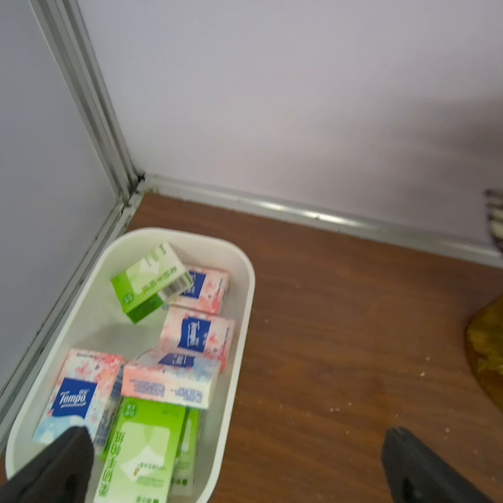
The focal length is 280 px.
sideways offset the green-and-white pocket tissue packet seen at column 143, row 444 vs gripper
(in cm) Spell it out. Left: eight centimetres
Which way should I jog the tool to line it up with the white oblong plastic storage box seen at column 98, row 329, left or right? Left
Looking at the wrist camera feed, what's the up/down separation between the green-and-white pocket tissue packet seen at column 143, row 444 and the gripper's pointing line (cm)? Spell it out. Down: thirteen centimetres
How far forward, along the gripper's axis, is the white oblong plastic storage box from the tips of the jaws (cm)? Spell it out. Nineteen centimetres
What distance separates the green-and-white pocket tissue packet seen at column 143, row 444 from the camera (cm)? Spell it out. Twenty-two centimetres
